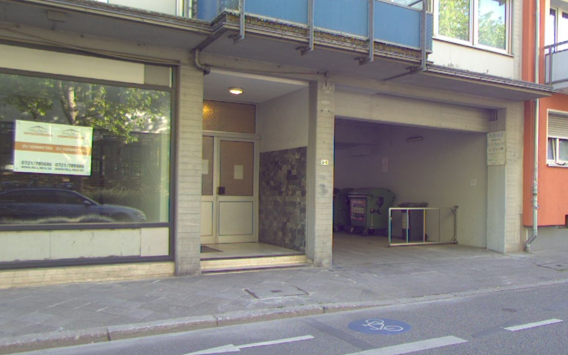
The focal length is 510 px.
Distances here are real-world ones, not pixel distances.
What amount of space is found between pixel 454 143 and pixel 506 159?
5.82ft

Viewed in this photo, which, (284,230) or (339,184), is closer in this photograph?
(284,230)

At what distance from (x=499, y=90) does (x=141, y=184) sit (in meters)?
7.95

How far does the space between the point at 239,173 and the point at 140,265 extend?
3.92m

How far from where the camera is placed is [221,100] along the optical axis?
11368mm

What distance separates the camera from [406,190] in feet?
49.5

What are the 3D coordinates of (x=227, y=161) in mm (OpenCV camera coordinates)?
(-1242, -341, 11293)

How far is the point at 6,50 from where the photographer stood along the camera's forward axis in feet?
23.9

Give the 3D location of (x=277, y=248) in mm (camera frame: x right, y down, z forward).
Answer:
(-105, 1335, 9864)

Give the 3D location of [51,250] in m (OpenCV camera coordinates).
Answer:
(-3.36, 1.02, 7.52)

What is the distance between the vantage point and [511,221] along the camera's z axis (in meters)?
11.9

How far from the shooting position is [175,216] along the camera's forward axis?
827 cm

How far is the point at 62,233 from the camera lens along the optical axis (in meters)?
7.63

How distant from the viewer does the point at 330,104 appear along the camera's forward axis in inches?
404

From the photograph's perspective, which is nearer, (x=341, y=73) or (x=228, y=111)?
(x=341, y=73)

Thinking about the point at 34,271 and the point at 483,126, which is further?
the point at 483,126

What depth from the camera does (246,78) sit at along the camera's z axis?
955cm

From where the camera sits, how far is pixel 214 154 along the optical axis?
11.2m

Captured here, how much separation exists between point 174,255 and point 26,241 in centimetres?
210

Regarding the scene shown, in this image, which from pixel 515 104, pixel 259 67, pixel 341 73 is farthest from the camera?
pixel 515 104

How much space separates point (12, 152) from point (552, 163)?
11775 millimetres

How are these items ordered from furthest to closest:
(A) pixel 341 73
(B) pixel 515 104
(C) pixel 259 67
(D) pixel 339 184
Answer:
(D) pixel 339 184 > (B) pixel 515 104 > (A) pixel 341 73 > (C) pixel 259 67

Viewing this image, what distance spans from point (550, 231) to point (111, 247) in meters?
10.6
